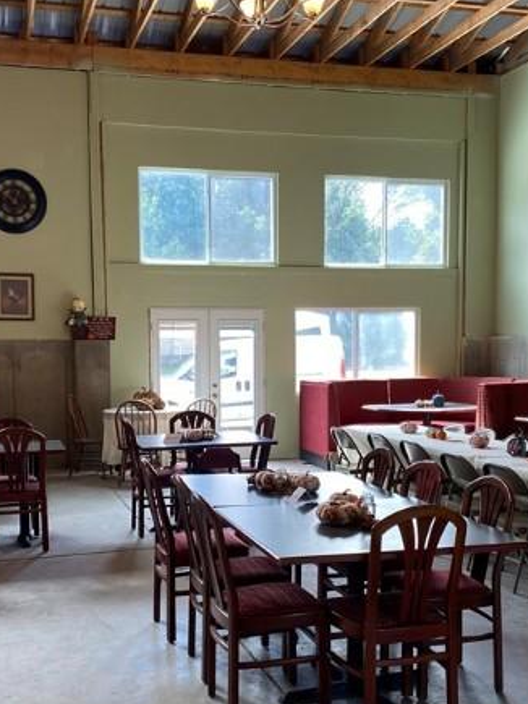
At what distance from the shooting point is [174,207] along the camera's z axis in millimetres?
12342

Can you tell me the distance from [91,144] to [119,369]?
3.04 metres

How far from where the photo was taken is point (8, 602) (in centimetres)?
544

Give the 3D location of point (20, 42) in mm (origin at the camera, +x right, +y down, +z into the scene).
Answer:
(-3173, -4009, 11681)

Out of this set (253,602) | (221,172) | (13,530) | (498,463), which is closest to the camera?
(253,602)

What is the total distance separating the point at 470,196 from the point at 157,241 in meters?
4.77

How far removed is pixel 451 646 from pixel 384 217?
33.5 feet

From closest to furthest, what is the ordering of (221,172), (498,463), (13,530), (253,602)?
(253,602) < (498,463) < (13,530) < (221,172)

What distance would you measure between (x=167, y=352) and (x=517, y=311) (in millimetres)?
5115

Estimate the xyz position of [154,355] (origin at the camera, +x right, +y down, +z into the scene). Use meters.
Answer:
(-1.52, 0.06, 12.19)

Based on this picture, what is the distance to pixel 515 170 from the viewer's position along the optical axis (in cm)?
1289

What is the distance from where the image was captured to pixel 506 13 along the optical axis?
1213cm

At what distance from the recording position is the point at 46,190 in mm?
11842

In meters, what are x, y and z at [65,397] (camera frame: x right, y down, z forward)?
(-2.67, 0.62, 11.76)

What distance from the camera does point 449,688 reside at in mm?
3561

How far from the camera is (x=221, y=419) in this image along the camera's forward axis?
12.5 m

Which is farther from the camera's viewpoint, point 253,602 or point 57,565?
point 57,565

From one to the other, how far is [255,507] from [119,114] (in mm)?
8708

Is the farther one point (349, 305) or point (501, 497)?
point (349, 305)

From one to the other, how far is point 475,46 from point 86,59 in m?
5.51

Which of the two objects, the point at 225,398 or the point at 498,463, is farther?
the point at 225,398

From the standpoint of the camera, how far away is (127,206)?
39.6 ft

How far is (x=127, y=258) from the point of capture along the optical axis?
12036 mm
